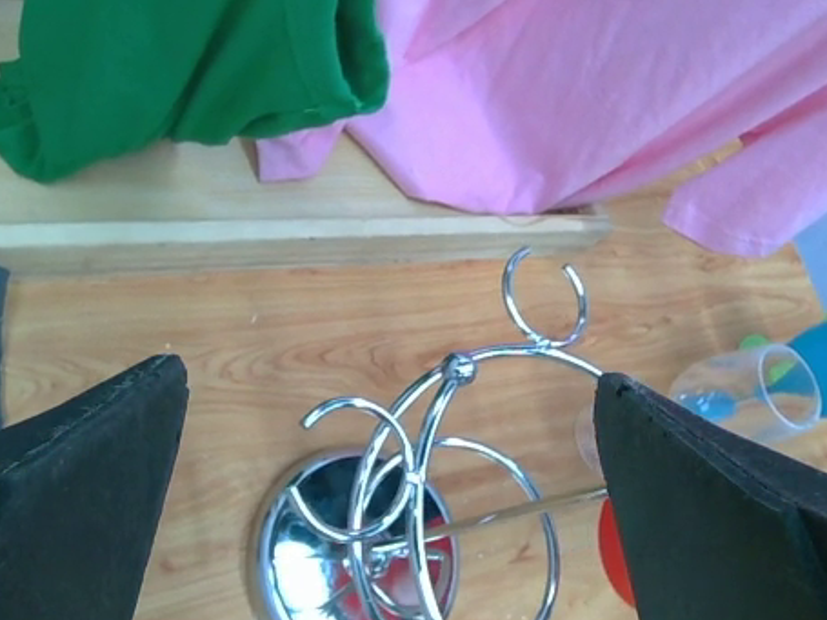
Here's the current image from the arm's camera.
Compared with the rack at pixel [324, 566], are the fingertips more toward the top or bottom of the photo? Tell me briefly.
The fingertips are closer to the top edge than the rack at pixel [324, 566].
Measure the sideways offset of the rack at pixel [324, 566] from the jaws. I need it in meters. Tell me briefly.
About 0.041 m left.
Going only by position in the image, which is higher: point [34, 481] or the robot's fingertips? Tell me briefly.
The robot's fingertips are higher in the image.
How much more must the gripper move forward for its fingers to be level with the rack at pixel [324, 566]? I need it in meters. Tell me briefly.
Approximately 0.071 m.
